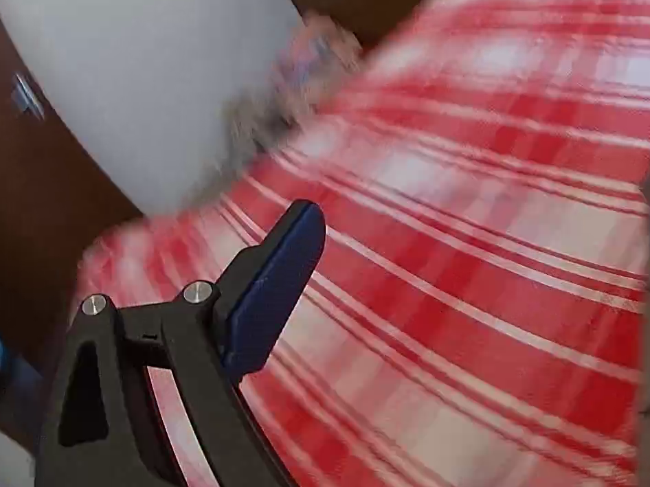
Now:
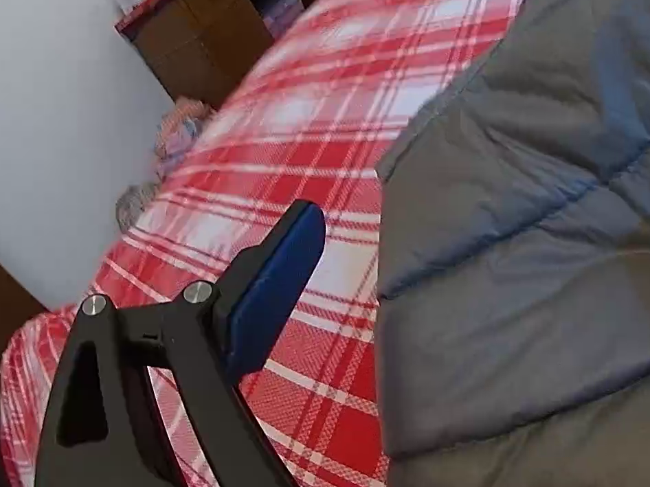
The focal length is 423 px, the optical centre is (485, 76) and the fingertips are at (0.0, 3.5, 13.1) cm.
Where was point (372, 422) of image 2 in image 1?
[626, 388]
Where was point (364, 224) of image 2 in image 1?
[606, 189]
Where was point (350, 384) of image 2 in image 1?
[601, 349]
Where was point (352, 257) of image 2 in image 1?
[591, 221]
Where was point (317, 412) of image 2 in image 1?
[558, 375]
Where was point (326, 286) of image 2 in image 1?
[563, 247]
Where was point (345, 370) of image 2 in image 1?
[596, 336]
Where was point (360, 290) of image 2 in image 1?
[604, 255]
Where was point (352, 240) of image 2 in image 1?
[593, 203]
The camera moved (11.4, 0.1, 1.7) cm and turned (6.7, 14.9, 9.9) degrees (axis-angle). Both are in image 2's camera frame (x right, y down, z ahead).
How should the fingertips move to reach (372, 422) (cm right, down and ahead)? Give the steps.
Same point in image 1: (626, 388)
Lens distortion: too large to triangulate
Depth by eye ≈ 15.2 cm
Right of the camera ≈ -5.6 cm
Down from the camera ≈ 17.3 cm
From the fingertips = (right, down, depth) − fingertips = (-5.6, 17.3, 15.2) − (0.0, 3.5, 13.1) = (-5.6, 13.8, 2.1) cm
If I closed now, would that point be between the fingertips? no
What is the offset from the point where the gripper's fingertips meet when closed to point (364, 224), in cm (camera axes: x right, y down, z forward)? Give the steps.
Same point in image 1: (606, 189)
Lens distortion: too large to triangulate
Depth by eye ≈ 27.2 cm
Right of the camera ≈ -8.4 cm
Down from the camera ≈ 10.2 cm
From the fingertips = (right, down, depth) − fingertips = (-8.4, 10.2, 27.2) − (0.0, 3.5, 13.1) = (-8.4, 6.7, 14.1) cm
If I closed now, would that point be between the fingertips? no
